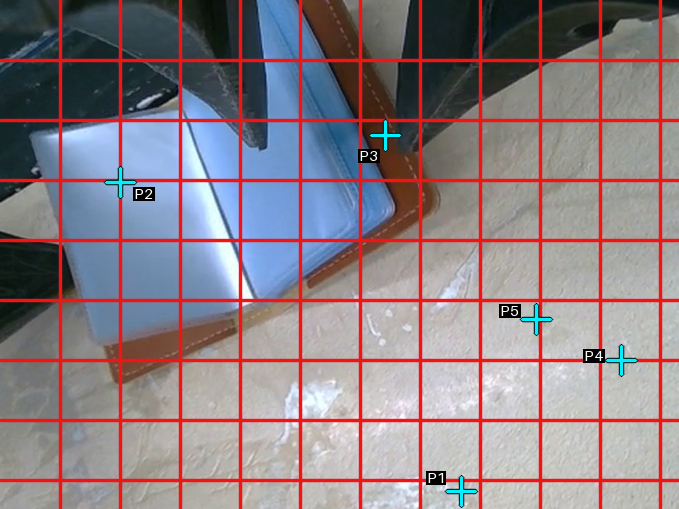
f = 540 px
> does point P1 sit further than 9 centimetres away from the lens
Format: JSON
{"result": true}
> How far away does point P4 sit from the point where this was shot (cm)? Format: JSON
{"result_cm": 16.2}
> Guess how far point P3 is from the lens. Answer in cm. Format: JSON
{"result_cm": 17.5}
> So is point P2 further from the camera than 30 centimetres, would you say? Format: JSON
{"result": false}
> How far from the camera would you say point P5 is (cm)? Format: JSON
{"result_cm": 17.1}
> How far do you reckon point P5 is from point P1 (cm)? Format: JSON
{"result_cm": 5.9}
